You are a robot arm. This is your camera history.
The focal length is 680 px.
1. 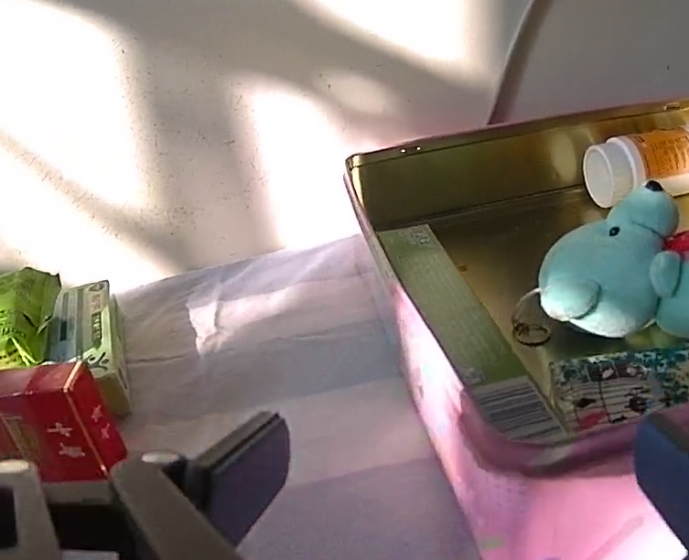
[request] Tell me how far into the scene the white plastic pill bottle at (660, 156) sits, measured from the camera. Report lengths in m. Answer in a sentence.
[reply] Along the camera's viewing axis, the white plastic pill bottle at (660, 156) is 0.436 metres out.
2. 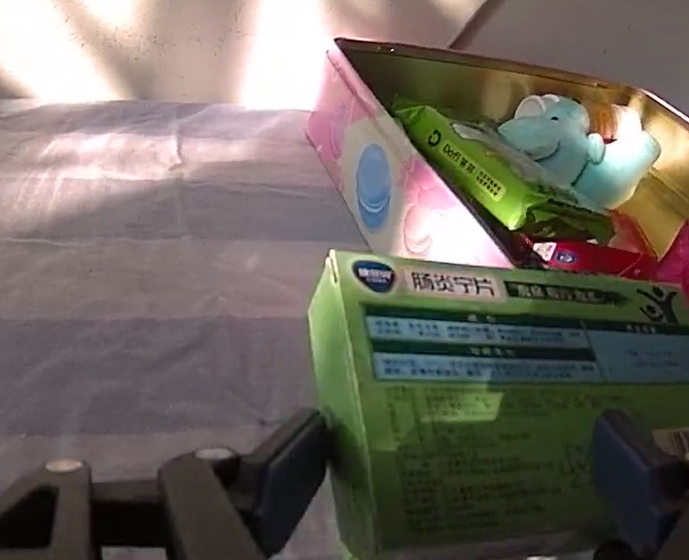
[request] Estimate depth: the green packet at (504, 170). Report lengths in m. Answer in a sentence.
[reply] The distance between the lens and the green packet at (504, 170) is 0.345 metres.
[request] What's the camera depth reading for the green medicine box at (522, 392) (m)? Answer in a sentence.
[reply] The green medicine box at (522, 392) lies at roughly 0.148 metres from the camera.
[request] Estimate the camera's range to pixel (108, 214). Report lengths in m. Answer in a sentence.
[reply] The depth at pixel (108, 214) is 0.352 metres.
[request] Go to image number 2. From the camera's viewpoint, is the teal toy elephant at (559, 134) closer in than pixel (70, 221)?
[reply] Nope
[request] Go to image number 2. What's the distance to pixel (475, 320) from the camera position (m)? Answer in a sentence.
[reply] Relative to the camera, pixel (475, 320) sits at a depth of 0.157 metres.
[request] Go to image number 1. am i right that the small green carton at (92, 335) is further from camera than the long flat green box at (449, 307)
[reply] Yep
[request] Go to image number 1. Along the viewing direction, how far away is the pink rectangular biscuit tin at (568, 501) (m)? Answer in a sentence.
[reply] The pink rectangular biscuit tin at (568, 501) lies at roughly 0.191 metres from the camera.
